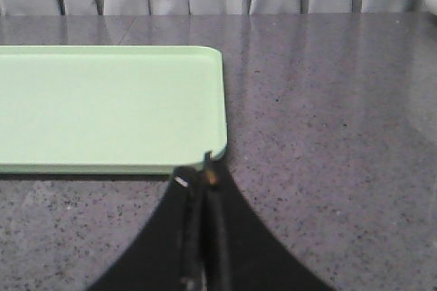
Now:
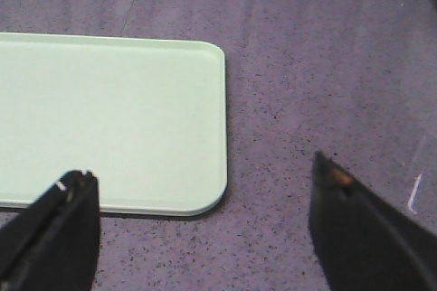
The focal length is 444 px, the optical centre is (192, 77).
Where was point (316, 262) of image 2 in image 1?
[333, 211]
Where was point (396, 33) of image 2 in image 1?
[395, 40]
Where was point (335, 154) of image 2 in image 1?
[345, 125]
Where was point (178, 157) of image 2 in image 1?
[174, 131]
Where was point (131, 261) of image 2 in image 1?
[120, 216]
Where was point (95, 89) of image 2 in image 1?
[87, 85]
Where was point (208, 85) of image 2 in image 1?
[205, 79]
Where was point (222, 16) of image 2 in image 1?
[217, 35]
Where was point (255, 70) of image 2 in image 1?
[254, 69]
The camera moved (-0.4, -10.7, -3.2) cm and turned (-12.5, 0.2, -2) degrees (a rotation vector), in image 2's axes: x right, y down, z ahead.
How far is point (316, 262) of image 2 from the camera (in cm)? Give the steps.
Same point in image 1: (333, 211)
Lens distortion: small
With the camera's turn undone = (333, 211) rotated by (12.5, -0.2, 2) degrees = (323, 115)
Parallax in y = 115 - 262 = -147 px
Pixels from centre = 115 - 77 = 38 px
Depth = (focal length · move down - pixels from centre · move ahead) / parallax = (444 · (-10.7) - 38 · (-3.2)) / (-147) = (-4750.8 - (-121.6)) / (-147) = -4629.2 / (-147) = 31.5 cm
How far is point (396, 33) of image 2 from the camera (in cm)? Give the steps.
Same point in image 1: (395, 40)
Lens distortion: small
With the camera's turn undone = (395, 40) rotated by (12.5, -0.2, 2) degrees = (404, -53)
Parallax in y = -53 - 33 = -86 px
Pixels from centre = -53 - 77 = -130 px
Depth = (focal length · move down - pixels from centre · move ahead) / parallax = (444 · (-10.7) - (-130) · (-3.2)) / (-86) = (-4750.8 - 416) / (-86) = -5166.8 / (-86) = 60.1 cm
